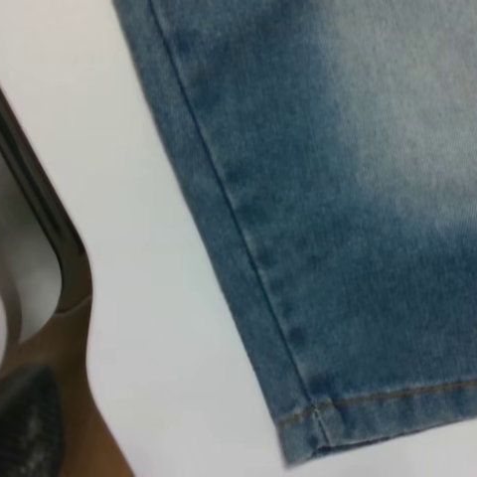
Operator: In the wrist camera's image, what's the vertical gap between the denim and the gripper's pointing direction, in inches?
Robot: About 0.5 inches up.
